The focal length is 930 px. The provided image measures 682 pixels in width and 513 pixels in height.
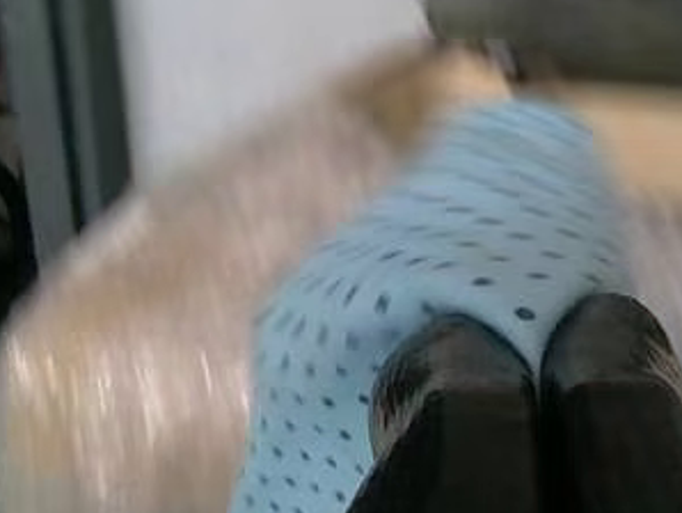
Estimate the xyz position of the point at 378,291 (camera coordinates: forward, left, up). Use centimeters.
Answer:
(10.1, -0.4, -0.4)

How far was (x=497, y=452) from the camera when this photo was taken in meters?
0.067

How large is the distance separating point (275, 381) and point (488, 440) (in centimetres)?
5.1

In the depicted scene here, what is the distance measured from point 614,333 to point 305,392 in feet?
0.139

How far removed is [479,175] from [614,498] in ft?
0.197

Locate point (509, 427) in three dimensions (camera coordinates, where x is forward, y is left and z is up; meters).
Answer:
(0.069, -0.013, -0.013)

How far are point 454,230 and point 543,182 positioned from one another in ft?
0.062

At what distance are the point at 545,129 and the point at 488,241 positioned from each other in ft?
0.122

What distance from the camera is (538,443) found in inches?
2.75

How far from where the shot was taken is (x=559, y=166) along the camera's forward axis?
12.2 cm

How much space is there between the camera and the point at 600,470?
0.208 feet

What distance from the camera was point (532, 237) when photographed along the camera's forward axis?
0.328ft

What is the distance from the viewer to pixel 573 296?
90 millimetres

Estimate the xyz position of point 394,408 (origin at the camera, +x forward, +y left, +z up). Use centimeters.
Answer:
(9.0, -0.5, -1.5)

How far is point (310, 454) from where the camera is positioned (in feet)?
0.366

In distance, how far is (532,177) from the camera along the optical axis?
0.114 m

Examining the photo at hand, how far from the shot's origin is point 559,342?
0.082 meters
